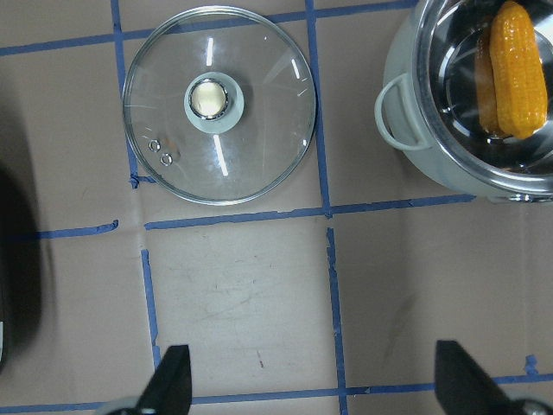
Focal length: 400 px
Prompt: Work out how far the spot at pixel (463, 109) is from the camera's viewpoint. Use m. No need to be exact.
Response: Roughly 0.44 m

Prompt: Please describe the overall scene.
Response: A light, beige surface is marked with strips of blue tape that form a rough grid. A round transparent lid with a central knob lies at the upper left, and a pale pot holding what looks like an ear of corn stands at the upper right. Dark gripper fingers appear along the bottom edge, and part of a dark object is visible at the left edge.

Prompt: Could you estimate how far the spot at pixel (248, 309) is from the camera (m)? No need to be exact.
Response: Roughly 0.52 m

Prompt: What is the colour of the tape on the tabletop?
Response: Blue

Prompt: dist the spot at (407, 130) to the lid at (258, 147) (m)? No need to be exact.
Response: Roughly 0.19 m

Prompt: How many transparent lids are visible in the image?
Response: One

